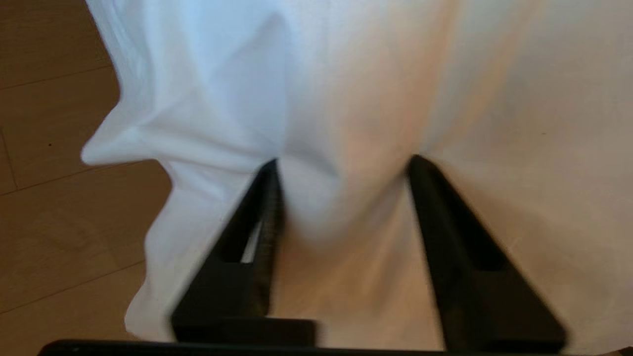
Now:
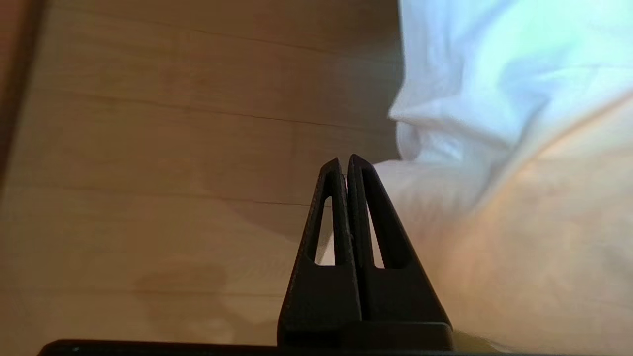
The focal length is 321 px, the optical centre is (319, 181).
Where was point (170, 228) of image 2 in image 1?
[84, 317]
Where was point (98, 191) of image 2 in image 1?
out of view
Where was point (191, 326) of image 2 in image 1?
out of view
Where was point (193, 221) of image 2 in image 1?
[108, 298]
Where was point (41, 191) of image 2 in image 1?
out of view
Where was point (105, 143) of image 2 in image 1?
out of view
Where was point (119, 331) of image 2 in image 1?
out of view
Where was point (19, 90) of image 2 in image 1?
out of view
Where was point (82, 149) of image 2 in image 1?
out of view
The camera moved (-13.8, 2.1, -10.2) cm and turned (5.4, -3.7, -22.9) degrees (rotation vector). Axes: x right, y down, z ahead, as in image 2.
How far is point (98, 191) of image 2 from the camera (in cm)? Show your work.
In image 1: out of view, so can't triangulate
Depth by eye ≈ 65.0 cm
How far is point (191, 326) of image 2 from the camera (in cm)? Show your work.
In image 1: out of view, so can't triangulate
Depth by eye ≈ 64.8 cm
